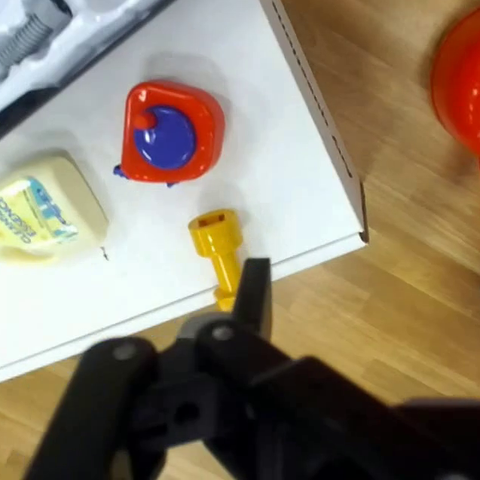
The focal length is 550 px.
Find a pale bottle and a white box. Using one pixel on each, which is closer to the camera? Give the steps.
Pale bottle: pixel (31, 212), depth ≈ 31.7 cm
White box: pixel (140, 261), depth ≈ 36.1 cm
Depths: 31.7 < 36.1
Answer: pale bottle
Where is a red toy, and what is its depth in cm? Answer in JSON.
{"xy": [172, 137], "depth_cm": 29.4}
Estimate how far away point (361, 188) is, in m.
0.43
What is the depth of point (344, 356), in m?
0.51
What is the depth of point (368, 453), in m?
0.07
